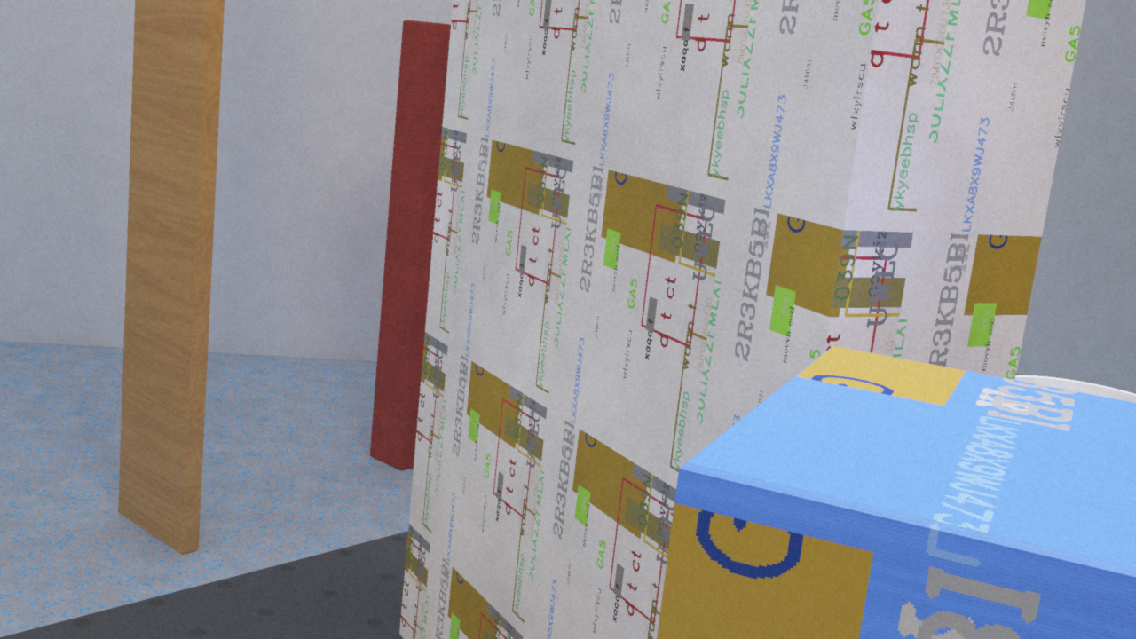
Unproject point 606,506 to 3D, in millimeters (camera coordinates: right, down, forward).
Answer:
(10, 49, 327)

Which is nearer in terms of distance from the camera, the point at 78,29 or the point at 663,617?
the point at 663,617

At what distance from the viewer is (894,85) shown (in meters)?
0.245

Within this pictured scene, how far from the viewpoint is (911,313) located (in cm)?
26.1

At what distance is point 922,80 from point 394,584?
0.324 m

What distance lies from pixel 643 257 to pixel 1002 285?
3.35 inches

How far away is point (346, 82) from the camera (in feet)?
11.568

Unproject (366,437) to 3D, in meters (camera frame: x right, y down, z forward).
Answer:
(-0.488, 0.286, 3.010)

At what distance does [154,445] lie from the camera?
228.0 cm

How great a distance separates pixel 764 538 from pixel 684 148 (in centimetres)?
15.3

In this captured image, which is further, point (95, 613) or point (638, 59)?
point (95, 613)

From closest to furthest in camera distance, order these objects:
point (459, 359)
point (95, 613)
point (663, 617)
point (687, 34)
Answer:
point (663, 617) → point (687, 34) → point (459, 359) → point (95, 613)

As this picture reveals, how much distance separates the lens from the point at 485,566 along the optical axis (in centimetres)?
39.1

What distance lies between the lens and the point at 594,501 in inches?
13.09

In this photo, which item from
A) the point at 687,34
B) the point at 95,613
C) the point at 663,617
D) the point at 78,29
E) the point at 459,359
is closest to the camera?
the point at 663,617

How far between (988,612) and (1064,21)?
16.1 cm

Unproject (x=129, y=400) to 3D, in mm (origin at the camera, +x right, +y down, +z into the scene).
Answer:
(-822, 152, 2334)

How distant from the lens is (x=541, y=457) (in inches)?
14.09

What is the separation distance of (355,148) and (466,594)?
3271 millimetres

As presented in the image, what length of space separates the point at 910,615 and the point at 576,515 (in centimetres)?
19.4

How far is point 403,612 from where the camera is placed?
0.451 meters

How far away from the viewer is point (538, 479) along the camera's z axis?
36.0cm
